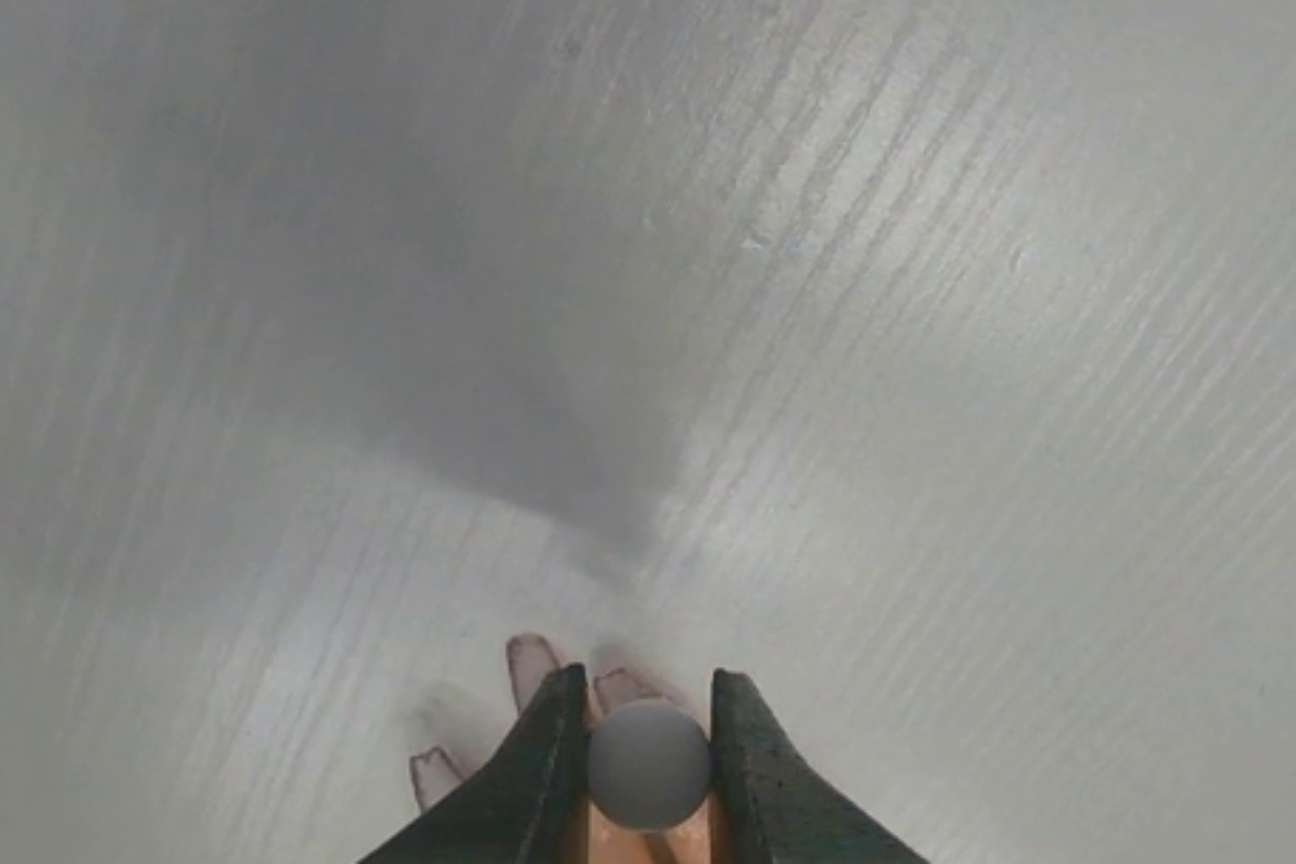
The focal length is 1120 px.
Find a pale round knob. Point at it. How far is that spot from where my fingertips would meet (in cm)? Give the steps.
Where the fingertips would meet: at (653, 692), depth ~ 14.9 cm
Pale round knob: at (649, 751), depth ~ 12.3 cm
Forward = object depth - fingertip depth = 12.3 - 14.9 = -2.6 cm
Right of the fingertips ~ 0.0 cm
Down from the fingertips ~ 0.4 cm
Distance = sqrt(forward**2 + right**2 + down**2) = sqrt((-2.6)**2 + 0.0**2 + 0.4**2) = 2.6 cm
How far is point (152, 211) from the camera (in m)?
0.136
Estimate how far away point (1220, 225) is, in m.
0.150
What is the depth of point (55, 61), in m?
0.126
